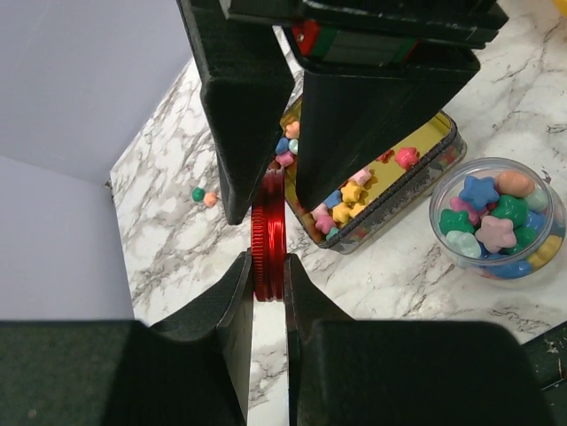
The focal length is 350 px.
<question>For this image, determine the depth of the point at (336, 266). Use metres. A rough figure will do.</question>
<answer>0.39 metres or so.</answer>
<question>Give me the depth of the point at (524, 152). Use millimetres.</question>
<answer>Approximately 301 millimetres.</answer>
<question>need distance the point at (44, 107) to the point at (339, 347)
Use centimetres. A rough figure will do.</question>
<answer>I get 84 centimetres.</answer>
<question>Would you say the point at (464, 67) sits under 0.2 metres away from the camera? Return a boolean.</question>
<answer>True</answer>
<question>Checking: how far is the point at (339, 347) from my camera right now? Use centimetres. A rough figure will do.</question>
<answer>Estimated at 3 centimetres.</answer>
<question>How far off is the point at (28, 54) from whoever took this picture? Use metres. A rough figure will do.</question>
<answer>Estimated at 0.61 metres.</answer>
